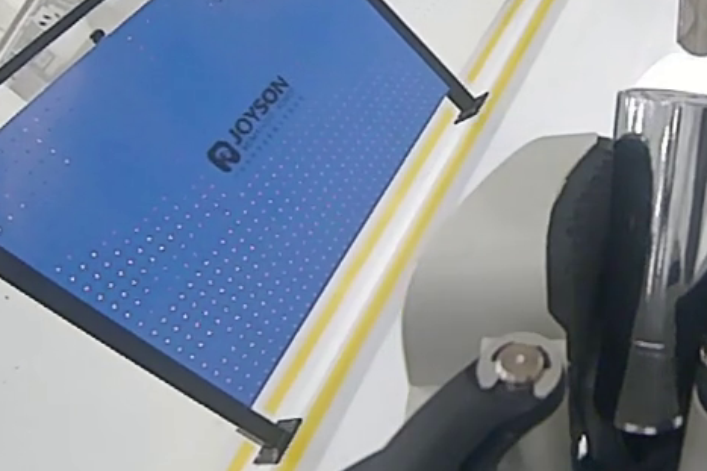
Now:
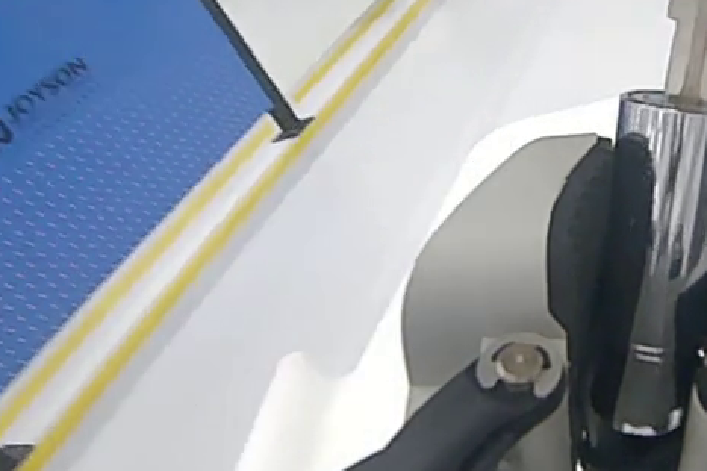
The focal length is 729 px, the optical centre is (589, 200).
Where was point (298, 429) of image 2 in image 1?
hidden
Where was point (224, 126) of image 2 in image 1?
[410, 116]
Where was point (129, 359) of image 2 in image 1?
[366, 336]
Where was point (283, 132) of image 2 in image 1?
[463, 113]
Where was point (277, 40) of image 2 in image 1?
[444, 27]
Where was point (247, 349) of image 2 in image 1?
hidden
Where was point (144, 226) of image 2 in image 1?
[359, 217]
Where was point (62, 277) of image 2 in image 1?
[301, 271]
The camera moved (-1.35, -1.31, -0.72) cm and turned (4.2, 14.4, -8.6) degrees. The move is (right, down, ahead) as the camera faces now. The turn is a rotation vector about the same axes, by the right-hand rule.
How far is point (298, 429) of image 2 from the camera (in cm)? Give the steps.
In image 1: hidden, so can't triangulate
Depth by eye ≈ 43.1 cm
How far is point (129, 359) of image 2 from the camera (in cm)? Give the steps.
In image 1: (366, 336)
Lens distortion: too large to triangulate
Depth by eye ≈ 195.6 cm
